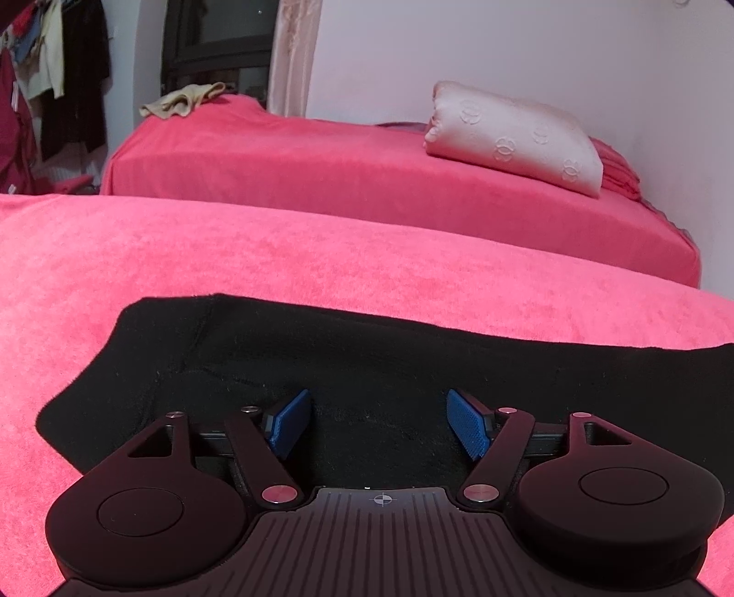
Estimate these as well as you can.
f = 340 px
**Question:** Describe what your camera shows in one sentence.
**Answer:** My black gripper with blue fingertip pads is in front of a black piece of fabric on a pink plush surface, with a pink-covered bed, a window and some hanging clothes in the background.

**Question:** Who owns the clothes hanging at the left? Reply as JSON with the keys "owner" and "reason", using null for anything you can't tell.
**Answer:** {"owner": null, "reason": "The photo doesn't show who the clothes belong to."}

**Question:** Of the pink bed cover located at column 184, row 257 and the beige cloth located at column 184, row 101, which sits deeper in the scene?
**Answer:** The beige cloth, it's more distant.

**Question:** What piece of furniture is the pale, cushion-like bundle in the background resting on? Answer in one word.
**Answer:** Bed

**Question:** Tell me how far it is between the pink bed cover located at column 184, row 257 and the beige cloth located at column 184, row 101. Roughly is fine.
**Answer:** Around 860 mm, point to point.

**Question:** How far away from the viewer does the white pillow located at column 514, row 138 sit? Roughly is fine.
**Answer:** Roughly 693 mm from the viewpoint.

